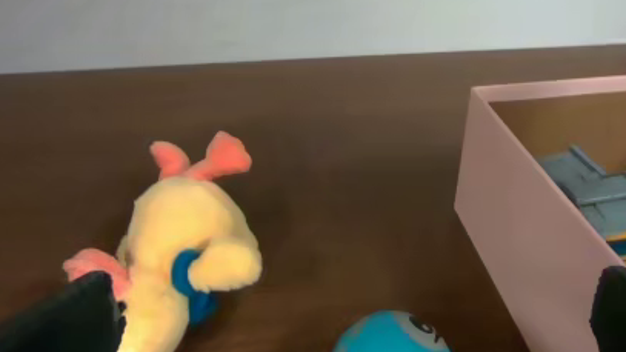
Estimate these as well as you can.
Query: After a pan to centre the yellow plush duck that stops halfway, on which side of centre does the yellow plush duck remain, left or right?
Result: left
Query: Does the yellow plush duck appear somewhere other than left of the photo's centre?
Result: no
